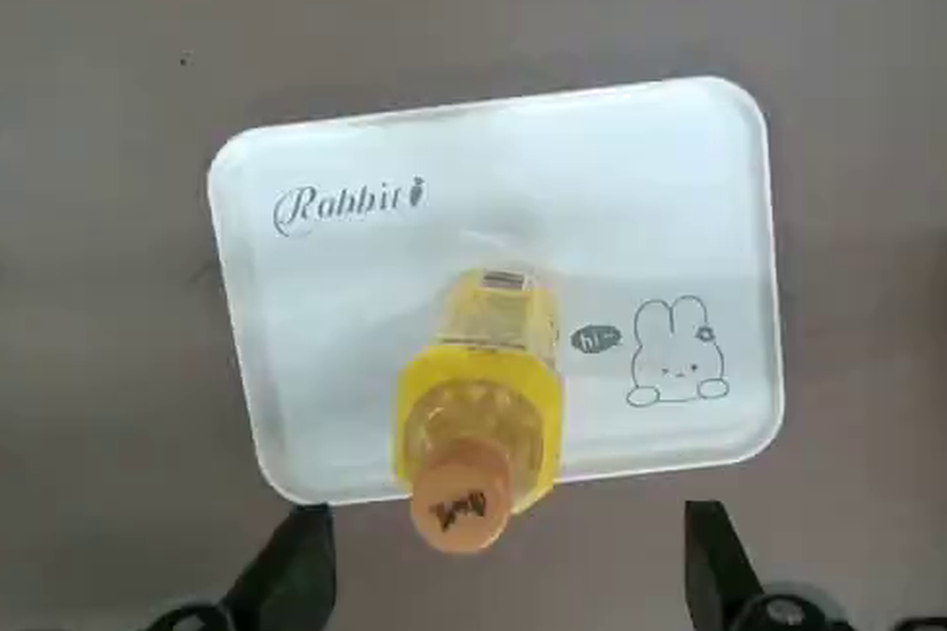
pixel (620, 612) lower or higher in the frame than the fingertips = lower
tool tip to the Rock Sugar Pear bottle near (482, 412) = 9.0 centimetres
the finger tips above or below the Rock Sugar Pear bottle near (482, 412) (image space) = below
